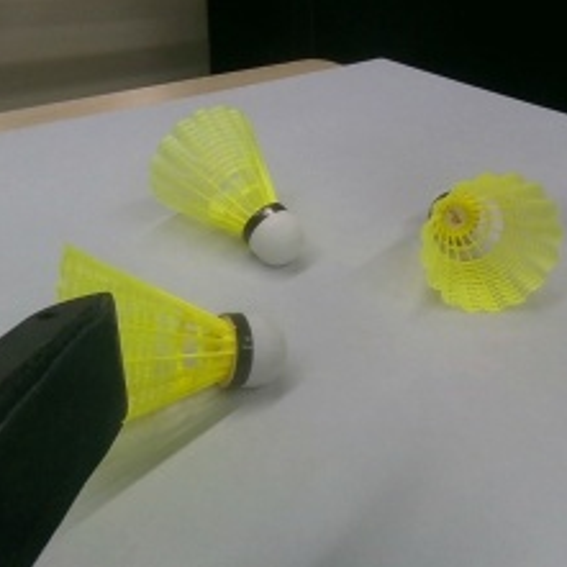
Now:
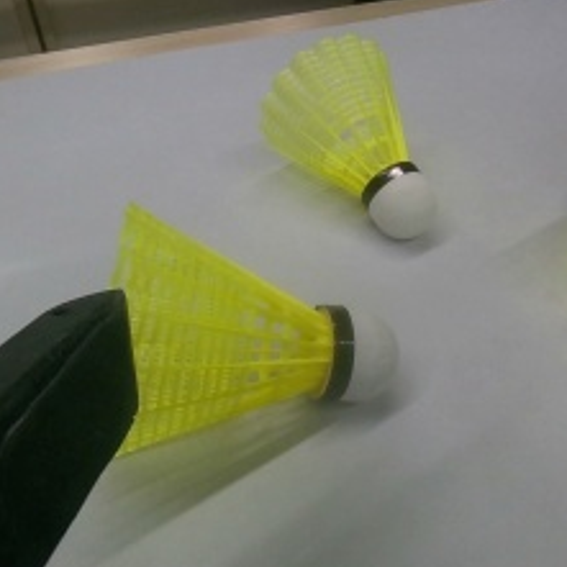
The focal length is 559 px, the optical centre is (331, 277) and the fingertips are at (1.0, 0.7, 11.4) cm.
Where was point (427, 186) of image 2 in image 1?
[294, 220]
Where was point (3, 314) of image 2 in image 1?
out of view
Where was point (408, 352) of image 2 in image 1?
[294, 345]
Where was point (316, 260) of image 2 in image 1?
[210, 288]
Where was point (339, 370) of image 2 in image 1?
[242, 361]
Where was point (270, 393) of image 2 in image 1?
[190, 383]
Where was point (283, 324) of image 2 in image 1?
[195, 328]
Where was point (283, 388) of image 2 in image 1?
[199, 378]
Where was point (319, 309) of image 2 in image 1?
[222, 316]
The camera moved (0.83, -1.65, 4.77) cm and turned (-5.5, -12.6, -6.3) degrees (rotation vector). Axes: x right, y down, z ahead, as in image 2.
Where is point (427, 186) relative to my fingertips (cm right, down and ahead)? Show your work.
Match in image 1: (294, 220)
Lens distortion: small
Corrected for the turn = (294, 220) rotated by (5.5, 12.6, 6.3) degrees = (428, 167)
Parallax in y = 167 - 186 = -19 px
Pixels from centre = 167 - 277 = -110 px
Depth = (focal length * move down - pixels from centre * move ahead) / parallax = (559 * (-1.65) - (-110) * 4.77) / (-19) = (-922.35 - (-524.7)) / (-19) = -397.65 / (-19) = 20.9 cm
Right of the camera = (x - centre x) * depth / focal length = (427 - 331) * 20.9 / 559 = 3.6 cm
Down from the camera = (y - centre y) * depth / focal length = (186 - 277) * 20.9 / 559 = -3.4 cm
From the fingertips = (right, down, depth) - fingertips = (3.6, -3.4, 20.9) - (1.0, 0.7, 11.4) = (2.6, -4.1, 9.5) cm
Between the fingers? no
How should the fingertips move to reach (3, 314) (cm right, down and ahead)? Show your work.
Match in image 1: out of view, so can't triangulate
Depth ~ 18.9 cm
Right of the camera = (x - centre x) * depth / focal length = (3 - 331) * 18.9 / 559 = -11.1 cm
Down from the camera = (y - centre y) * depth / focal length = (314 - 277) * 18.9 / 559 = 1.3 cm
From the fingertips = (right, down, depth) - fingertips = (-11.1, 1.3, 18.9) - (1.0, 0.7, 11.4) = (-12.1, 0.6, 7.5) cm
Between the fingers? no
